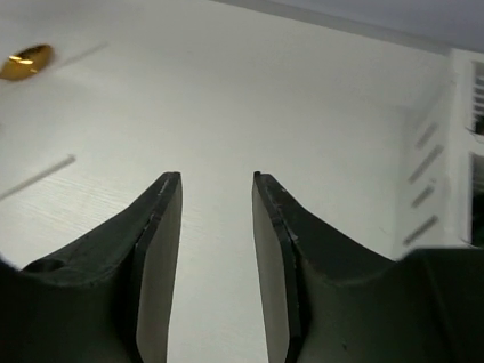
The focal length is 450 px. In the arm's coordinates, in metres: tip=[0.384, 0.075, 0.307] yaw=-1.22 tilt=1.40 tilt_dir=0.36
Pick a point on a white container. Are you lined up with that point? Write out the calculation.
White container: pixel (451, 163)
Spot straight below the gripper: (227, 314)
Error right in the image: about 0.175 m
Error up in the image: about 0.091 m
Image right, in the arm's axes = (cos(yaw), sin(yaw)) = (cos(-1.22), sin(-1.22)) = (0.344, -0.939)
Image up, in the arm's axes = (-sin(yaw), cos(yaw)) = (0.939, 0.344)
Move = error right * image right + error up * image up = 0.175 * (0.344, -0.939) + 0.091 * (0.939, 0.344) = (0.146, -0.133) m
Target = tip + move = (0.384, 0.075) + (0.146, -0.133) = (0.530, -0.058) m
Length of the move = sqrt(0.146^2 + (-0.133)^2) = 0.197 m
Lined up (within 0.02 m)? 0.197 >= 0.02, so no
